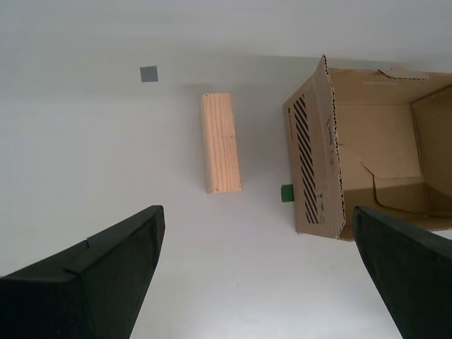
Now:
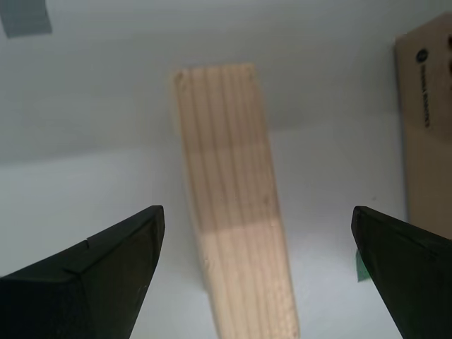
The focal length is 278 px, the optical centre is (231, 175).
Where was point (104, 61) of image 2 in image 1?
[171, 93]
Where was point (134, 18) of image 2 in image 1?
[184, 78]
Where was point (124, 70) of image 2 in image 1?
[178, 97]
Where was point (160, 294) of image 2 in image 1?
[183, 192]
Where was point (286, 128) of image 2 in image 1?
[244, 126]
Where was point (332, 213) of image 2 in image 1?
[265, 166]
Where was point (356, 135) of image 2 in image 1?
[277, 132]
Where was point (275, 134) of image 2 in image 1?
[239, 128]
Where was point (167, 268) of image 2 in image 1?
[187, 180]
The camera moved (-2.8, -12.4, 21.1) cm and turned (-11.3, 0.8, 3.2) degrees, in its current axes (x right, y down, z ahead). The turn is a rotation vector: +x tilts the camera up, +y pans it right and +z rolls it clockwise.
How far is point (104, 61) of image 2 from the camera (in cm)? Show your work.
Same point in image 1: (171, 93)
Lens distortion: small
Corrected for the turn = (171, 93) rotated by (11.3, -0.8, -3.2) degrees = (155, 33)
Disparity in x = 155 - 104 = 51 px
Pixels from centre = 155 - 231 = -76 px
Depth = (focal length · move right - pixels from centre · move ahead) / disparity = (278 · (-2.8) - (-76) · 21.1) / 51 = (-778.4 - (-1603.6)) / 51 = 825.2 / 51 = 16.2 cm
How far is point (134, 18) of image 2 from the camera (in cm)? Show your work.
Same point in image 1: (184, 78)
Lens distortion: small
Corrected for the turn = (184, 78) rotated by (11.3, -0.8, -3.2) degrees = (168, 14)
Disparity in x = 168 - 134 = 34 px
Pixels from centre = 168 - 231 = -63 px
Depth = (focal length · move right - pixels from centre · move ahead) / disparity = (278 · (-2.8) - (-63) · 21.1) / 34 = (-778.4 - (-1329.3)) / 34 = 550.9 / 34 = 16.2 cm
